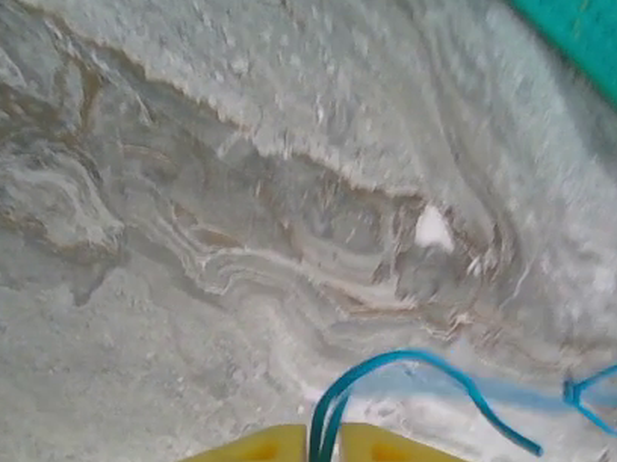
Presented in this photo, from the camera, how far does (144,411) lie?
5.87 inches

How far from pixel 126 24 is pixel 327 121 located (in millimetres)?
72

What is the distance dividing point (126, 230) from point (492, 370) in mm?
157

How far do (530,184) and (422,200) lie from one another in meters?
0.077

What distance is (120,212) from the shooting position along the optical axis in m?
0.154

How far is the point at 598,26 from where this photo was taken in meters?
0.274

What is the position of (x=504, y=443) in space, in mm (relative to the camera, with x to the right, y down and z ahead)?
(78, 85, 234)

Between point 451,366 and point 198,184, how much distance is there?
0.119 metres

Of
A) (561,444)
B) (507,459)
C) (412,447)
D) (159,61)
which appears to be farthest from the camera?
(561,444)

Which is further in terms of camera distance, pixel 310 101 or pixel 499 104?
pixel 499 104

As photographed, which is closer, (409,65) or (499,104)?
(409,65)

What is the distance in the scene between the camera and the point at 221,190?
173 millimetres

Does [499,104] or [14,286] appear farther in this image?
[499,104]

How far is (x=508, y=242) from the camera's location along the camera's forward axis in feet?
0.845

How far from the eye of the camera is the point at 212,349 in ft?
0.537

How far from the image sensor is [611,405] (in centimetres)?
29.0

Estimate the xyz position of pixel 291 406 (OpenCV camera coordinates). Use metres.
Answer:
(-0.005, 0.052, 0.176)

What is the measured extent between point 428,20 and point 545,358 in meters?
0.155

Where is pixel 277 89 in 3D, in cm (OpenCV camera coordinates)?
(-1.0, -4.6, 19.2)

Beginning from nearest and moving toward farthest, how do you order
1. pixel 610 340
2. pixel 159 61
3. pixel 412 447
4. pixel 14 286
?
pixel 412 447
pixel 14 286
pixel 159 61
pixel 610 340

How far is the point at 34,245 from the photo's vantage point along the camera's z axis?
5.50 inches

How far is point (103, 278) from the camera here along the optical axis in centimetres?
14.8

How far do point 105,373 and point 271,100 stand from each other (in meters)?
0.097
